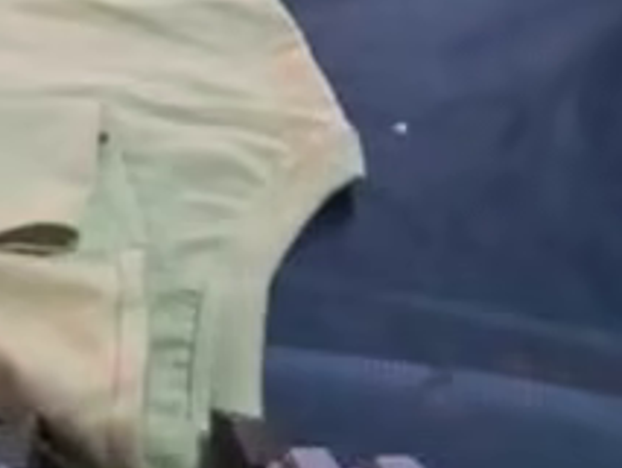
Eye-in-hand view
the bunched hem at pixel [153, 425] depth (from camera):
245 mm
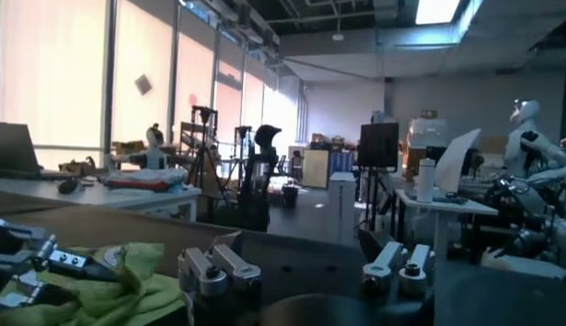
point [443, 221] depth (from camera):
1381 mm
